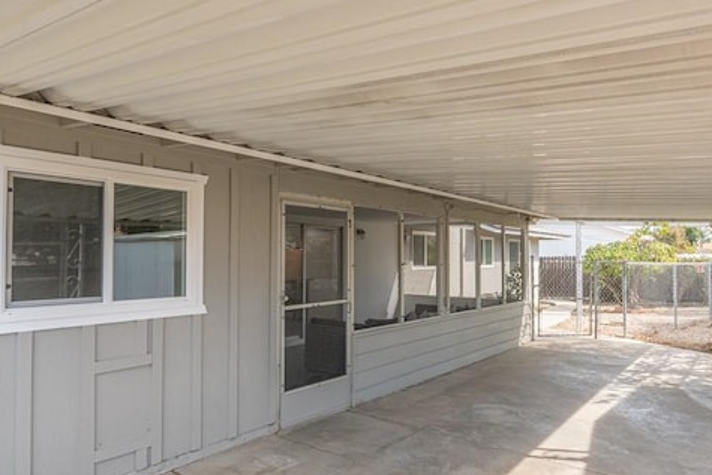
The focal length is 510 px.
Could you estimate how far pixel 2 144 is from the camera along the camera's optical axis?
3126 mm

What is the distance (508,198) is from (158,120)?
4.96 metres

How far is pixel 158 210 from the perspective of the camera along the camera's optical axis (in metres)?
3.89

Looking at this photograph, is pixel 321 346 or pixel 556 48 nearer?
pixel 556 48

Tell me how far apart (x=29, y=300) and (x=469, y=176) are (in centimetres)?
382

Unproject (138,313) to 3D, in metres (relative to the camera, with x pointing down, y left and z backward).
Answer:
(0.54, 1.52, -3.71)

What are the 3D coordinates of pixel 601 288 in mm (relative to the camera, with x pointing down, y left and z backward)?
(1729, -8359, -16450)

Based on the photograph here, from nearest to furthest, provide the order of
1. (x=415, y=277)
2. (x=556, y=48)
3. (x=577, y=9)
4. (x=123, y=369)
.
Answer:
1. (x=577, y=9)
2. (x=556, y=48)
3. (x=123, y=369)
4. (x=415, y=277)

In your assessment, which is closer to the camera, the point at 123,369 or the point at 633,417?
the point at 123,369

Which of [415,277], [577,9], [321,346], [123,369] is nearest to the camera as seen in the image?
[577,9]

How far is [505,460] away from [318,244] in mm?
2713

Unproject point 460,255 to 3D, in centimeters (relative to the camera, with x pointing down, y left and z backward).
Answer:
(27, -157, -742)

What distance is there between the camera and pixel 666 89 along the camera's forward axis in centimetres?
230

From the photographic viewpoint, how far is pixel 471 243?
25.2 feet

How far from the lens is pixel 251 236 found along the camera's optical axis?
14.8 ft

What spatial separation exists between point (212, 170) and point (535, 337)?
8008 mm

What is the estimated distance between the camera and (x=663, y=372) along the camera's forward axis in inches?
271

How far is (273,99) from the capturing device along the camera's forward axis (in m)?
2.80

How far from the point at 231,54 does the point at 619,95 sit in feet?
6.03

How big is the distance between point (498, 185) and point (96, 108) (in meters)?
4.05

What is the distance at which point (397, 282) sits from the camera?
642 cm

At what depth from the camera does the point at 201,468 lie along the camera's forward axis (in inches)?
154

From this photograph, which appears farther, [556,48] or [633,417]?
[633,417]
